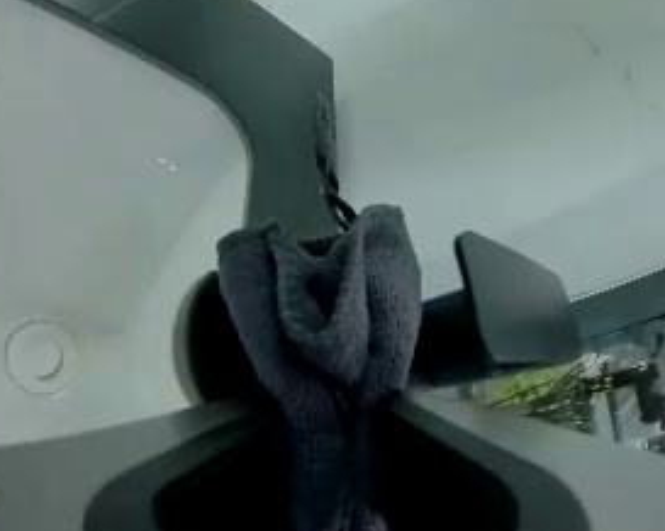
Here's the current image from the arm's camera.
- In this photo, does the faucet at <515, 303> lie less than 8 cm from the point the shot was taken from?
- no
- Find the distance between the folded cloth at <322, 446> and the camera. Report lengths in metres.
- 0.094 m
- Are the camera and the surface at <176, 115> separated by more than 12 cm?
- yes
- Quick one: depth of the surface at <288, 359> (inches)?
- 3.8 in
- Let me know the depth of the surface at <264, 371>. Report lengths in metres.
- 0.097 m
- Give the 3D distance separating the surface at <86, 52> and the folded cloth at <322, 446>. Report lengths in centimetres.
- 31.2 cm
